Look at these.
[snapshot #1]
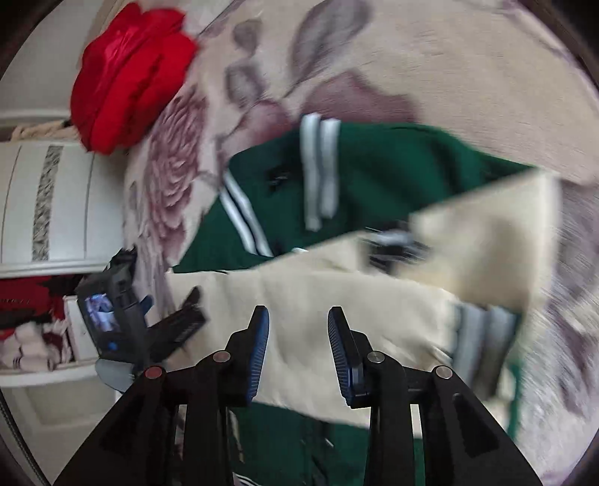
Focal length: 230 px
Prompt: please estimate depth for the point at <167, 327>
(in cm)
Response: 20 centimeters

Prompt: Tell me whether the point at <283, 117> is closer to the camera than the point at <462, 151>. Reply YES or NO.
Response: NO

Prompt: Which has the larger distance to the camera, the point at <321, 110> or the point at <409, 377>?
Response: the point at <321, 110>

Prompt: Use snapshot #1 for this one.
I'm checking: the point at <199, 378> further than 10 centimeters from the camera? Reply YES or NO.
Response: NO

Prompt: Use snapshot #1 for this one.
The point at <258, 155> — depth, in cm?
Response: 23 centimeters

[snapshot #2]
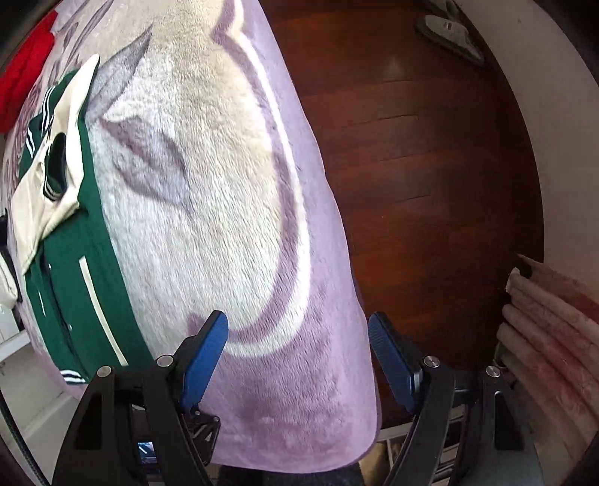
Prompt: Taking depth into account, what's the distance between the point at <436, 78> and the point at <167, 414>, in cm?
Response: 77 centimeters

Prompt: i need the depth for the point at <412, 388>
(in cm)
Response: 6 centimeters

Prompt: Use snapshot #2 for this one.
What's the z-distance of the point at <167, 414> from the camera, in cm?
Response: 5 centimeters

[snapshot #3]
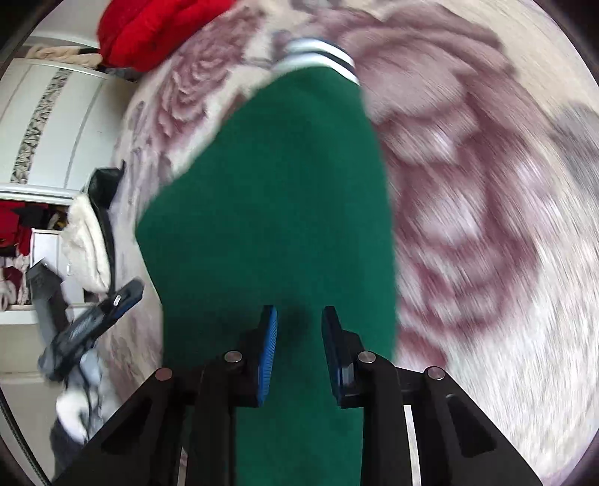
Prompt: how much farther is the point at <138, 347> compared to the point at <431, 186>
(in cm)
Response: 24 centimeters

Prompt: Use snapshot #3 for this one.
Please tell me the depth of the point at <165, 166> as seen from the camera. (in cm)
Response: 34 centimeters

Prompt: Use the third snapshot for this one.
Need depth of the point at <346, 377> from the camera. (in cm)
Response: 7 centimeters

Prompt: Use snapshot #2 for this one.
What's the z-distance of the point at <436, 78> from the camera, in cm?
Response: 41 centimeters

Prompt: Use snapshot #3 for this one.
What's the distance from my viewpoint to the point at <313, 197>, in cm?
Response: 18 centimeters

